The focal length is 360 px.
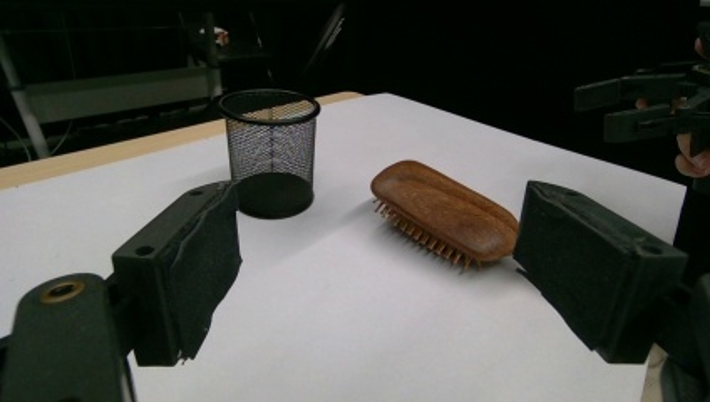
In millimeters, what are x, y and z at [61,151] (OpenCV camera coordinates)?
(-1383, -234, 1695)

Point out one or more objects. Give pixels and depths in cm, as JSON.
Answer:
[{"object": "brush", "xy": [444, 208], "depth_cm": 30.5}]

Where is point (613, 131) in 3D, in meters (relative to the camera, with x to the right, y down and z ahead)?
(0.208, -0.056, 0.290)

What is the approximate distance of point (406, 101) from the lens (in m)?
0.708

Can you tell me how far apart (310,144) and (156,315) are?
27.5 centimetres

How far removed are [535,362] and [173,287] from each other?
0.249m

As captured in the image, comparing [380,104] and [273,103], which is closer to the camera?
[273,103]

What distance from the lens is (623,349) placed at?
0.076 m

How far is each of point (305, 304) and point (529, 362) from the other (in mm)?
158

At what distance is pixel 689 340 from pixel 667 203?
1.688 ft

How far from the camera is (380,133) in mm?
556

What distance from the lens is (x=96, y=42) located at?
1627 millimetres

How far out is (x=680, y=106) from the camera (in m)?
0.288

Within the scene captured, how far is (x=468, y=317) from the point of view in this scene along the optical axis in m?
0.268

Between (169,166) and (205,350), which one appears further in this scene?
(169,166)

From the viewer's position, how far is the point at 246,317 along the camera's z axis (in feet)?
0.818

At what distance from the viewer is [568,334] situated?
0.865ft

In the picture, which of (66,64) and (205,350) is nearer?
(205,350)
